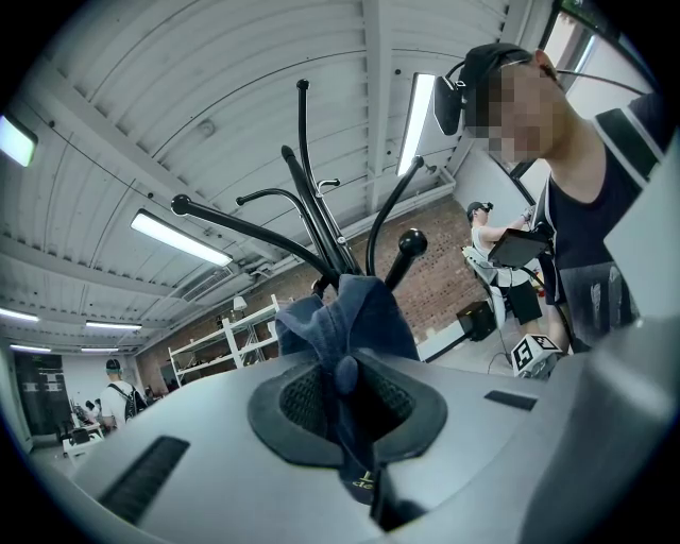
Is the distance from the camera to the surface at (x=258, y=326) smaller than the distance from the camera to the surface at (x=274, y=219)? (Y/N)
N
Say the depth of the surface at (x=255, y=130).
0.97m
Is the surface at (x=215, y=304) out past 1.4m from the camera? (Y/N)
Y
is the surface at (x=256, y=326) nearer to camera compared to the surface at (x=443, y=334)
(Y/N)
N
Work out how far the surface at (x=264, y=131) is from the camera's viewpoint.
1.01m
How far apart, point to point, are the surface at (x=264, y=131) and the surface at (x=443, y=334)?
3.46m
